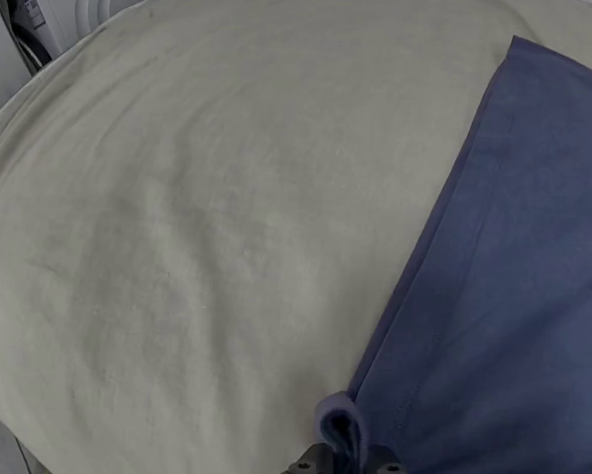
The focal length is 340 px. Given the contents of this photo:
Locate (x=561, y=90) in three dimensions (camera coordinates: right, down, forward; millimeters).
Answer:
(208, -134, 211)

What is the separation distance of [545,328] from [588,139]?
15.9 cm

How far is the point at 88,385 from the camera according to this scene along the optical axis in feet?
0.454

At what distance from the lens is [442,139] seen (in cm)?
18.8

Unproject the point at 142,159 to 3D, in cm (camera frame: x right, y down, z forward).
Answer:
(-10.7, -5.6, 22.5)

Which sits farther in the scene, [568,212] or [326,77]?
[326,77]

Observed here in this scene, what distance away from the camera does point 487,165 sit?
0.171 meters

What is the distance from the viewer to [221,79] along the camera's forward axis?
276 mm

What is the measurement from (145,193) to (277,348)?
5.20 inches

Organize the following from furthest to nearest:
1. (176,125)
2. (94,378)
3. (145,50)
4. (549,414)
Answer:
(145,50), (176,125), (94,378), (549,414)

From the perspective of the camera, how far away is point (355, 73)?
248 mm

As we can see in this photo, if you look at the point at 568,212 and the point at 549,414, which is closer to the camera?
the point at 549,414

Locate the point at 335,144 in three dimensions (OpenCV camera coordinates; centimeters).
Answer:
(2.2, -5.5, 19.7)

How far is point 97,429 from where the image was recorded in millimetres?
129

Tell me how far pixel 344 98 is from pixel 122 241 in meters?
0.167

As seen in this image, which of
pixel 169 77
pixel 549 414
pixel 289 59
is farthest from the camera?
pixel 169 77

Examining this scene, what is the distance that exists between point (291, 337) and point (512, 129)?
0.189m

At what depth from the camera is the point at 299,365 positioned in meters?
0.123

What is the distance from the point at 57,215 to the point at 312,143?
0.611 feet

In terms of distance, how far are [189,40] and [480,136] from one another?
0.349m

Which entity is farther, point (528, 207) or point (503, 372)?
point (528, 207)

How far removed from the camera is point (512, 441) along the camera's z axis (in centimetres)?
9.7

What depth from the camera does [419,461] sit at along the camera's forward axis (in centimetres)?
10.0
